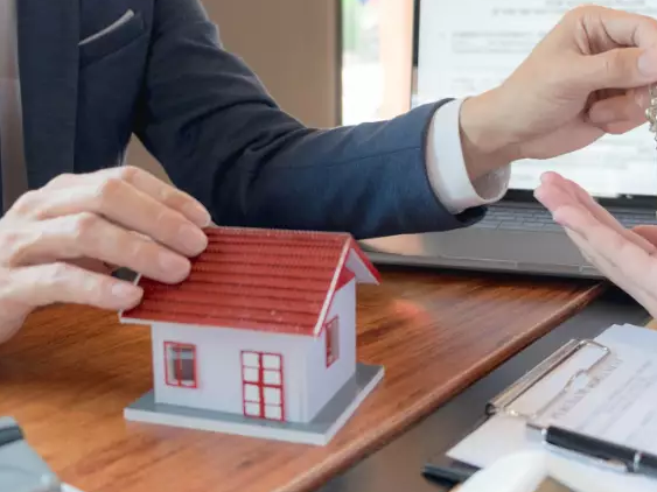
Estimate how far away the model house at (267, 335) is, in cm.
54.5
